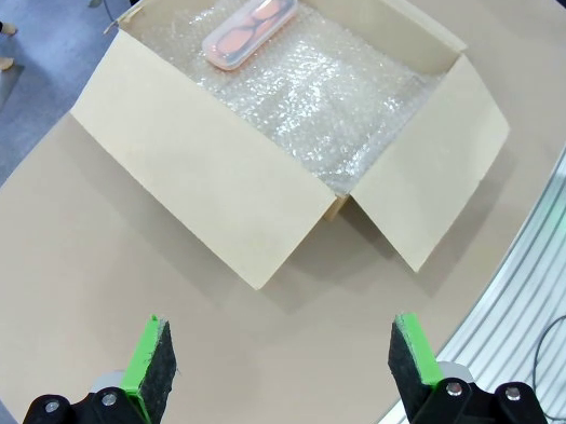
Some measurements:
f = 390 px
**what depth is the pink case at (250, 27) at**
about 50.7 cm

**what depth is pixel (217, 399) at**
about 41.8 cm

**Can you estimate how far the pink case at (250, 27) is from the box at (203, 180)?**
about 25.2 cm

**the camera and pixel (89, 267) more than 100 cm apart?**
nope

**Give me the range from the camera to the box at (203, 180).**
about 40.5 cm

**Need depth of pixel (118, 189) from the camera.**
about 48.0 cm

